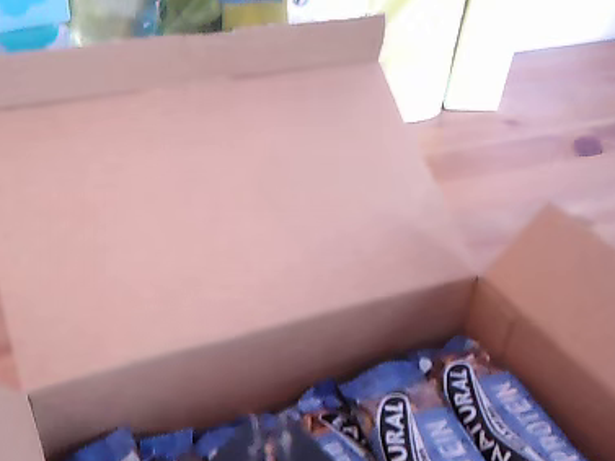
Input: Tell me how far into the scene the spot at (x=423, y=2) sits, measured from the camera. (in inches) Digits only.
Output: 26.5
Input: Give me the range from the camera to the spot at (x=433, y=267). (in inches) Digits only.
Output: 15.0
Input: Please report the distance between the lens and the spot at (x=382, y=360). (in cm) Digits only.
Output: 39.3
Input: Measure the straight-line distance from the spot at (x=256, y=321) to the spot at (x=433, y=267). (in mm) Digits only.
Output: 100
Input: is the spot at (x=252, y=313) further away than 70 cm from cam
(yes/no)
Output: No.
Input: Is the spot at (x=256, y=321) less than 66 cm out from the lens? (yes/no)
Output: Yes.
